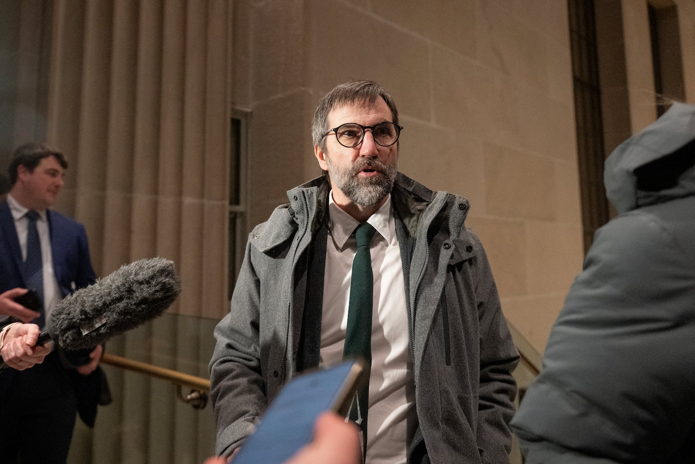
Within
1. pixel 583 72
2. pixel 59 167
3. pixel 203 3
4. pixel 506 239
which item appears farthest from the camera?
pixel 583 72

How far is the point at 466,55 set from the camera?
160 inches

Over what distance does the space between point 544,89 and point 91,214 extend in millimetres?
4295

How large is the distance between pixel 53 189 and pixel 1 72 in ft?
1.67

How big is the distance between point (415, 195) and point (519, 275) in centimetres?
288

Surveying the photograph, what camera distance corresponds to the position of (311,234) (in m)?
1.59

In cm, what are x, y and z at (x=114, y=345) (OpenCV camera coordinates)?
(-112, 54, 239)

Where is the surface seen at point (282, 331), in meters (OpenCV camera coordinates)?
(-0.20, 0.30, 1.50)

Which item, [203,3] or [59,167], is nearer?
[59,167]

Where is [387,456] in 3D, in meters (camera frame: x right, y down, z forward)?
(0.12, 0.66, 1.45)

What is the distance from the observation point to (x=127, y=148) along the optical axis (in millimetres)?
2469

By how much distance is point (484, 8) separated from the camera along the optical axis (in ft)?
14.1

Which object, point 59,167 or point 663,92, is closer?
point 59,167

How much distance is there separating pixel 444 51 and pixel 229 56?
178 centimetres

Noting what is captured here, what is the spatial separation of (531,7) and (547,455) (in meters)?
5.05

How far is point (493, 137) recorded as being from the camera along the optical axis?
4.27 meters

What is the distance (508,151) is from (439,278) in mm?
3255

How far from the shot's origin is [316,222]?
168cm

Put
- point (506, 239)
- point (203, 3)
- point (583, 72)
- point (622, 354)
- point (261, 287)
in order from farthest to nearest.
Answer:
1. point (583, 72)
2. point (506, 239)
3. point (203, 3)
4. point (261, 287)
5. point (622, 354)

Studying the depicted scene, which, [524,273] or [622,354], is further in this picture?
[524,273]

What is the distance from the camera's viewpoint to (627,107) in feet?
19.5

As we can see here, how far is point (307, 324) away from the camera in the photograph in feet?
5.13

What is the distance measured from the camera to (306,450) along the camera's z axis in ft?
1.40
